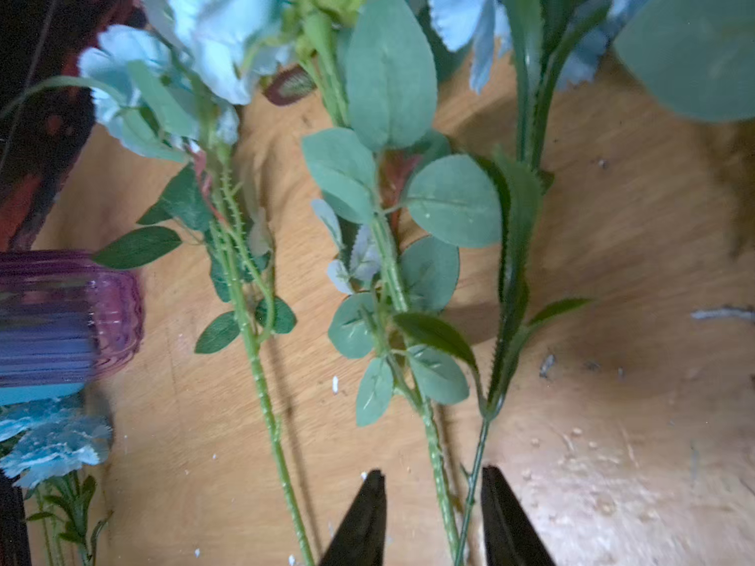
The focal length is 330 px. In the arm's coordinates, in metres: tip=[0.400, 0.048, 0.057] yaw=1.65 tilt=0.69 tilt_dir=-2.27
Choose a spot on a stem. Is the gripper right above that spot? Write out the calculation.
Stem: pixel (484, 432)
Going straight down, the gripper lands at: (479, 436)
Error right in the picture ≈ 0.002 m
Error up in the picture ≈ 0.003 m
Picture right, in the arm's axes = (cos(yaw), sin(yaw)) = (cos(1.65), sin(1.65)) = (-0.079, 0.997)
Picture up, in the arm's axes = (-sin(yaw), cos(yaw)) = (-0.997, -0.079)
Move = error right × picture right + error up × picture up = 0.002 × (-0.079, 0.997) + 0.003 × (-0.997, -0.079) = (-0.003, 0.002) m
Goal = tip + move = (0.400, 0.048) + (-0.003, 0.002) = (0.397, 0.050) m
Length of the move = √((-0.003)² + 0.002²) = 0.004 m
Lined up (within 0.02 m)? 0.004 < 0.02, so yes
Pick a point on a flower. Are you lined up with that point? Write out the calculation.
Flower: pixel (58, 447)
Going straight down, the gripper lands at: (479, 436)
Error right in the picture ≈ -0.385 m
Error up in the picture ≈ -0.079 m
Picture right, in the arm's axes = (cos(yaw), sin(yaw)) = (cos(1.65), sin(1.65)) = (-0.079, 0.997)
Picture up, in the arm's axes = (-sin(yaw), cos(yaw)) = (-0.997, -0.079)
Move = error right × picture right + error up × picture up = -0.385 × (-0.079, 0.997) + (-0.079) × (-0.997, -0.079) = (0.109, -0.378) m
Goal = tip + move = (0.400, 0.048) + (0.109, -0.378) = (0.509, -0.330) m
Length of the move = √(0.109² + (-0.378)²) = 0.393 m
Lined up (within 0.02 m)? 0.393 ≥ 0.02, so no
